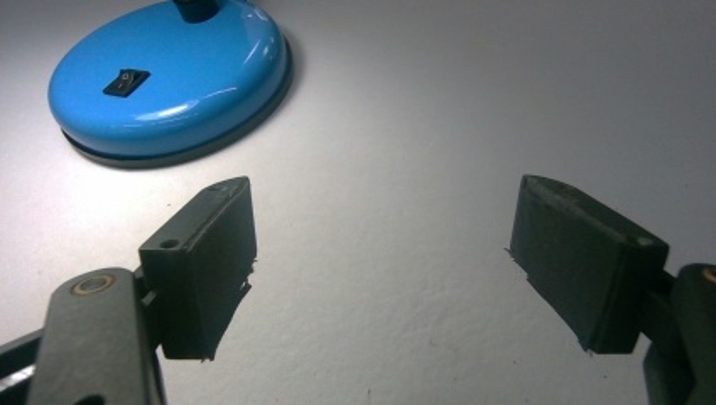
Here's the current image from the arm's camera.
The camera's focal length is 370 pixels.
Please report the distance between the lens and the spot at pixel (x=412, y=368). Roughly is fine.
Around 0.13 m
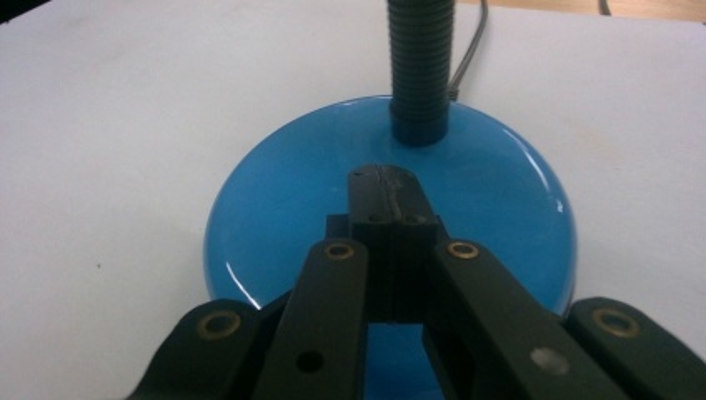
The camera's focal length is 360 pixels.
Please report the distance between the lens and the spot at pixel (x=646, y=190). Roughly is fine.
Around 0.15 m
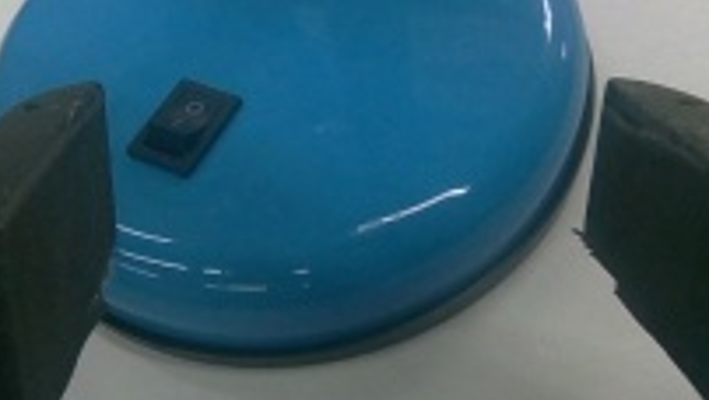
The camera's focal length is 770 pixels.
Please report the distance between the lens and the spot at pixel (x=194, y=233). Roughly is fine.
Around 0.14 m
